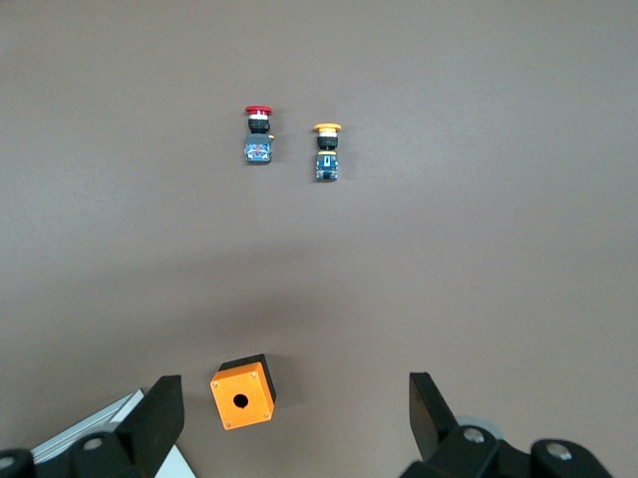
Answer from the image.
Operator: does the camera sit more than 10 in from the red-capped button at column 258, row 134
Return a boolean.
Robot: true
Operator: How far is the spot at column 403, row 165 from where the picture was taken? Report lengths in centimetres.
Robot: ~57.0 cm
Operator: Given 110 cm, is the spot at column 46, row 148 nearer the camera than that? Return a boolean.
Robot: true
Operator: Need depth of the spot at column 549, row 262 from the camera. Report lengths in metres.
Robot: ~0.581 m
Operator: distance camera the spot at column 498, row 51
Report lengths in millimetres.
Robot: ~546 mm
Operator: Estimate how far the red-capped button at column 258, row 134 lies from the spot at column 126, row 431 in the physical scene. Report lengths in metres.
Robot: ~0.477 m
